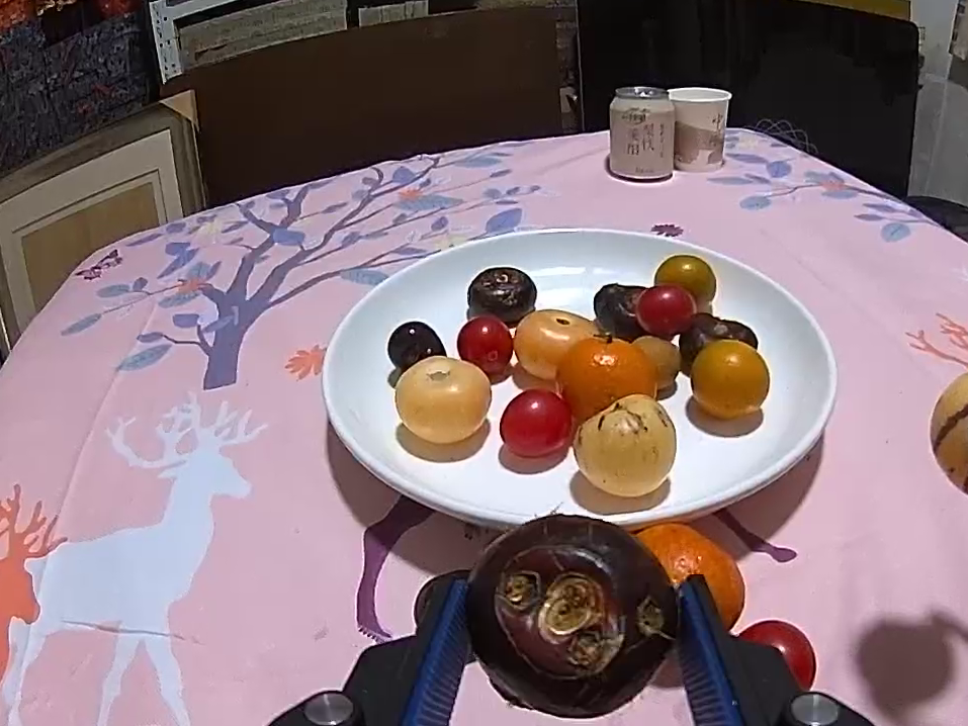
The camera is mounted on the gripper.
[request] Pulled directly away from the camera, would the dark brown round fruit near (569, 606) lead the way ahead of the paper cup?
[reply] No
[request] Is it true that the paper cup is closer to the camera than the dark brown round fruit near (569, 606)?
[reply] No
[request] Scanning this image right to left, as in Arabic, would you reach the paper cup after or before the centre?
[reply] Before
